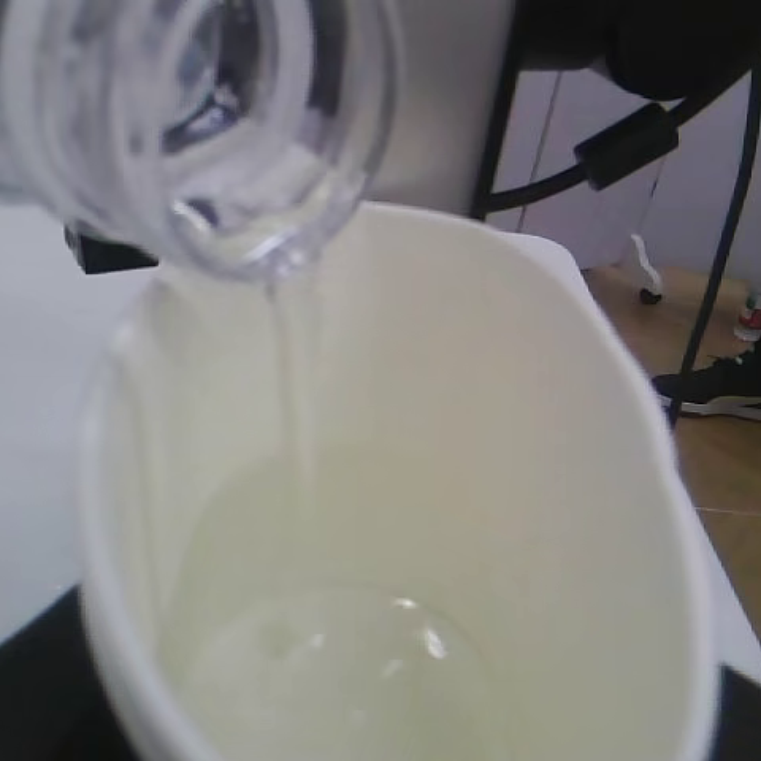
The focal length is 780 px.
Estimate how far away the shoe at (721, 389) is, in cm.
188.6
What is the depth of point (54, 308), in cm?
41.6
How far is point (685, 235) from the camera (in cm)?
226.4
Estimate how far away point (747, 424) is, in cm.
182.3
